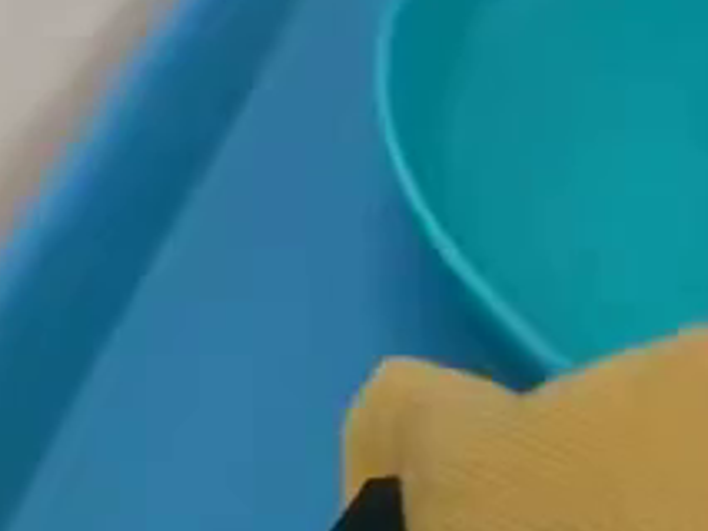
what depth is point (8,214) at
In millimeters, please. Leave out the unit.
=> 254
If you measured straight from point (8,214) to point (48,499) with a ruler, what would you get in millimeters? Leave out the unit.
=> 87
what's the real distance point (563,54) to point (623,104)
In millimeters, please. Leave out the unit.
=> 20
